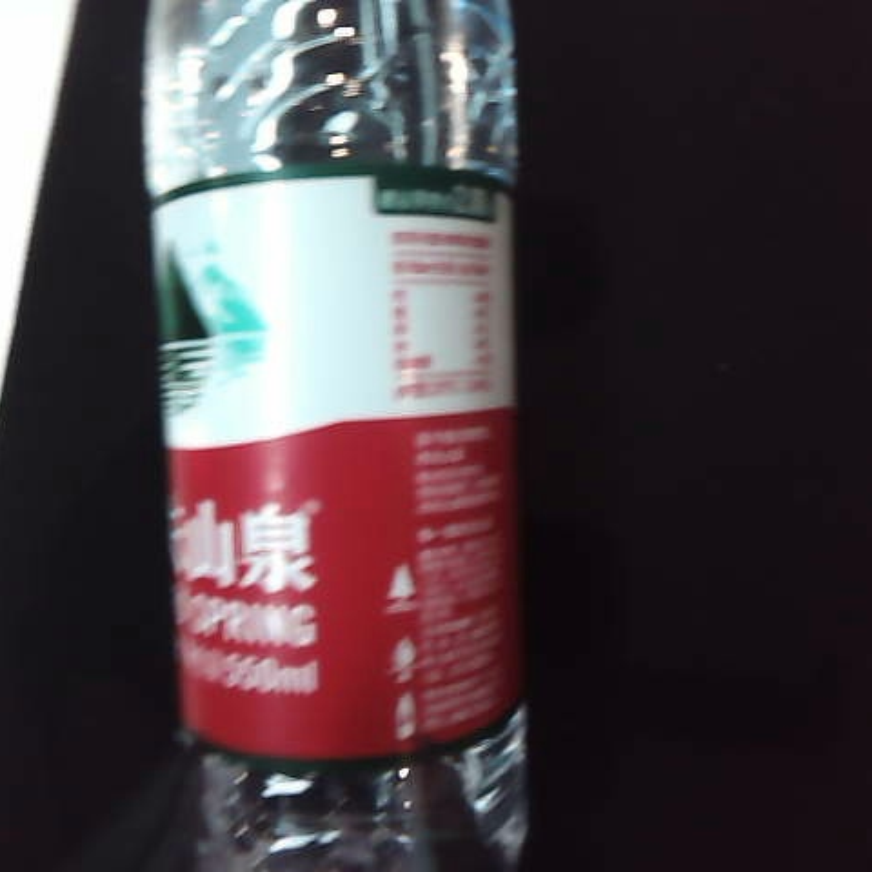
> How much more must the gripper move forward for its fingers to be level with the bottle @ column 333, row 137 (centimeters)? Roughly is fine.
6 cm in the pointing direction.
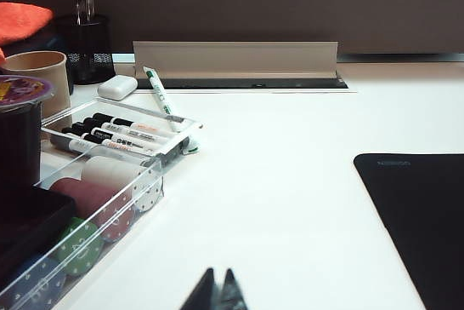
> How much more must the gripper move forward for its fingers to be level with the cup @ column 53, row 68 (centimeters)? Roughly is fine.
35 cm in the pointing direction.
